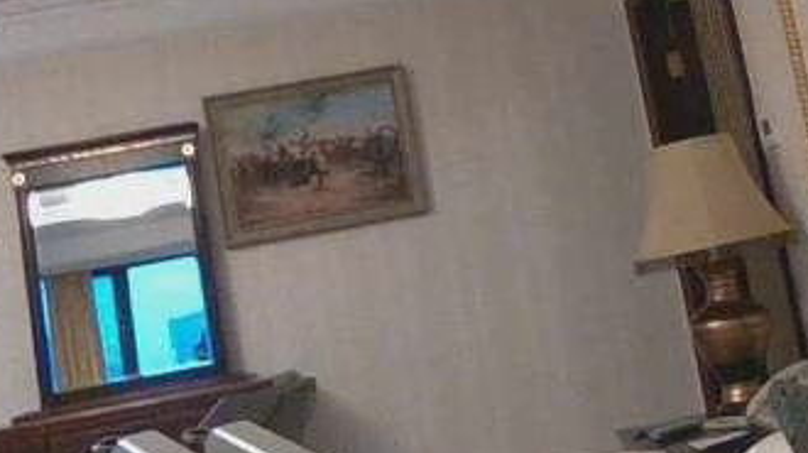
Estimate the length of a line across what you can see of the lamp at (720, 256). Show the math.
Actual size ≈ 56.5 cm
Endpoints: (660, 147), (767, 340)
Size in pixels = √((767 − 660)² + (340 − 147)²) = 221 px
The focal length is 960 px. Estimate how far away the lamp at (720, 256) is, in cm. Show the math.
Depth = focal length × actual size ÷ size in pixels = 960 × 56.5 ÷ 221 = 245.4 cm
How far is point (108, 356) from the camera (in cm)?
355.2
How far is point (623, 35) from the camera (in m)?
3.905
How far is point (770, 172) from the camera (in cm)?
263.9
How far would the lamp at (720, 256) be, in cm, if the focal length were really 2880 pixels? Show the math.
Depth = focal length × actual size ÷ size in pixels = 2880 × 56.5 ÷ 221 = 736.3 cm
